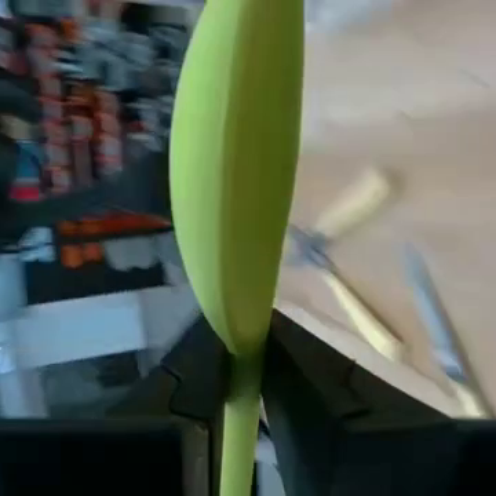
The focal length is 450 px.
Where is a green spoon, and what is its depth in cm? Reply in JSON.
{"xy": [240, 87], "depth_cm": 6.7}
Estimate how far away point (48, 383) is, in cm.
477.9
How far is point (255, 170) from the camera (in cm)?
7.2
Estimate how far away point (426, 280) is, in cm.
32.5
